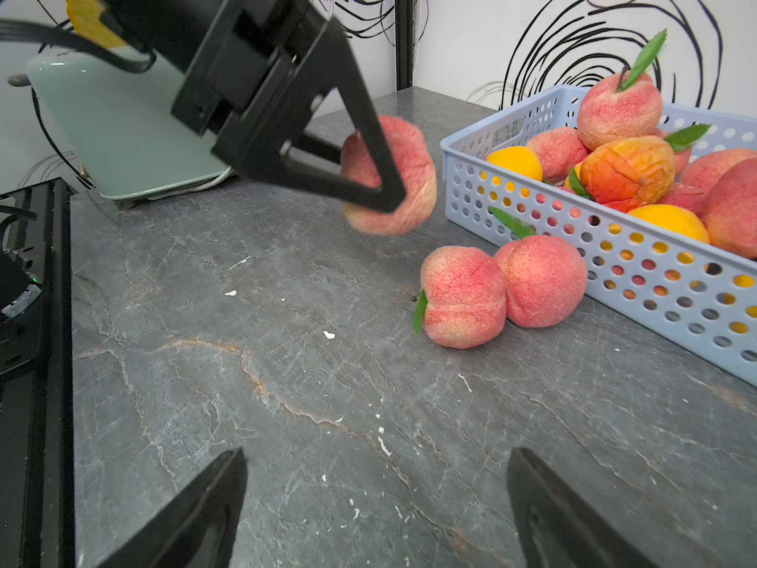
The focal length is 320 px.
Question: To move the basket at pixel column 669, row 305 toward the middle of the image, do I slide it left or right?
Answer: left

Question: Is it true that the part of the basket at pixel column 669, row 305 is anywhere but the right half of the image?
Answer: no

